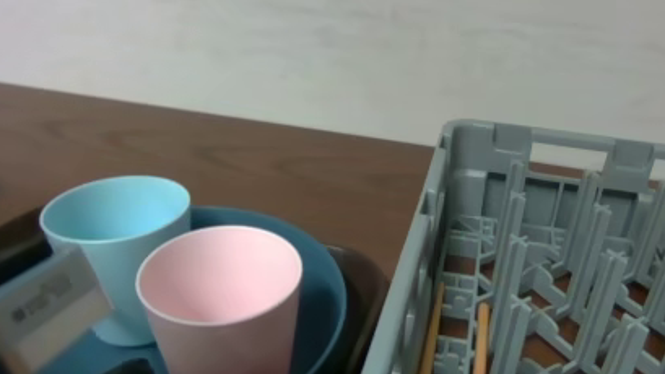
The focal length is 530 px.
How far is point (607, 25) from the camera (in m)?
0.535
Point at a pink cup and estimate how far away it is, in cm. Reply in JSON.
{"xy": [218, 278], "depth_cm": 30.3}
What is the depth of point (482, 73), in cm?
58.3
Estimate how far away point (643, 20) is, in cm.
52.6
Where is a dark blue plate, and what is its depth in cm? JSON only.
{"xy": [88, 355], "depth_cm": 30.7}
